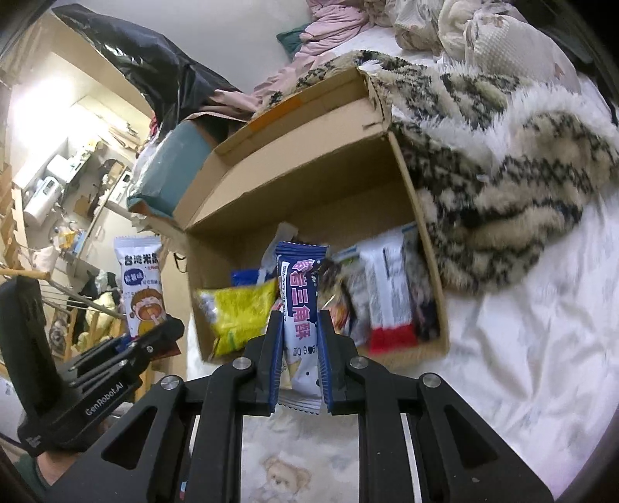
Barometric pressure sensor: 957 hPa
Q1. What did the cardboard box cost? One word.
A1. Unknown

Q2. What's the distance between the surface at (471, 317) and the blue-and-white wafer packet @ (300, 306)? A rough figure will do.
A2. The Euclidean distance from the surface at (471, 317) to the blue-and-white wafer packet @ (300, 306) measures 195 mm.

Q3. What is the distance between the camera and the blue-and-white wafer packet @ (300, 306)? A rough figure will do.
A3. The blue-and-white wafer packet @ (300, 306) has a depth from the camera of 113 mm.

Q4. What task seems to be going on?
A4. Moving snack packets with a gripper

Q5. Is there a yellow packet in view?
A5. Yes, there is a yellow packet in view.

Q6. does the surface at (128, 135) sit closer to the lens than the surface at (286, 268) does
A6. no

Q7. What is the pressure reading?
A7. The pressure reading is 957 hPa.

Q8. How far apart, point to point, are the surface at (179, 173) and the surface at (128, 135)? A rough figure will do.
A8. As the crow flies, the surface at (179, 173) to the surface at (128, 135) is 2785 mm.

